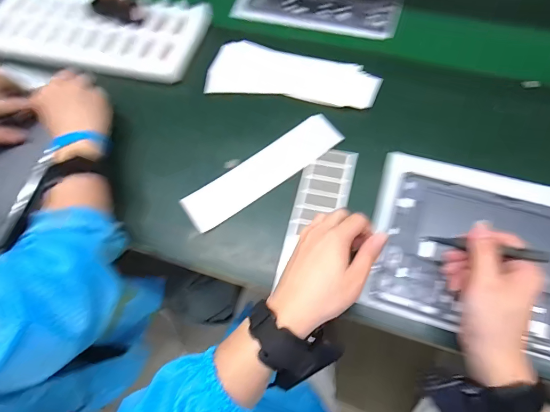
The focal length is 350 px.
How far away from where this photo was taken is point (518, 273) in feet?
0.962

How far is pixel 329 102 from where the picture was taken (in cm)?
49.5

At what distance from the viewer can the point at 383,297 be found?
385 millimetres

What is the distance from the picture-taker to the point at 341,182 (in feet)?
1.486

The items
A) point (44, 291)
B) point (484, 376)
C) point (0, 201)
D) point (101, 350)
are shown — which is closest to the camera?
point (484, 376)

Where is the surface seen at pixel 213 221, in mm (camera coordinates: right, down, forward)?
(-76, 19, 460)

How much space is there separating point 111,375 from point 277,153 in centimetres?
47.2

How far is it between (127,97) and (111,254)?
9.26 inches

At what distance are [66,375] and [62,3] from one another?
60.8 centimetres

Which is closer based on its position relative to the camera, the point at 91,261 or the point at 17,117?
the point at 91,261

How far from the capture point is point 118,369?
650 mm

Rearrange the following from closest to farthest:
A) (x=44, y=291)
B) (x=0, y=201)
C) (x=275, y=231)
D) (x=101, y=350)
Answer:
1. (x=44, y=291)
2. (x=275, y=231)
3. (x=0, y=201)
4. (x=101, y=350)

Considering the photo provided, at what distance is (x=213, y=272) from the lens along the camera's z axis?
1.481 feet

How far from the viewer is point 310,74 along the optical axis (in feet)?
1.700

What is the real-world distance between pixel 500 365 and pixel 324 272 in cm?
16.8

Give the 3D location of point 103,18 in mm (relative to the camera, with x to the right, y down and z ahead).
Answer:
(-283, -315, 609)

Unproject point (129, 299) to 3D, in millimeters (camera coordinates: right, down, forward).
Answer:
(-244, 159, 643)

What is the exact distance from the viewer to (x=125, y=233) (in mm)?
464

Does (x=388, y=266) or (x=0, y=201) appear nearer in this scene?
(x=388, y=266)

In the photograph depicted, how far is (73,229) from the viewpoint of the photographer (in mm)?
398

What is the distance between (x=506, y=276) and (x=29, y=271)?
17.21 inches

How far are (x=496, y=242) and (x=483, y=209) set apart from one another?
0.118m

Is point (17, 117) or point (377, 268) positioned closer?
point (377, 268)
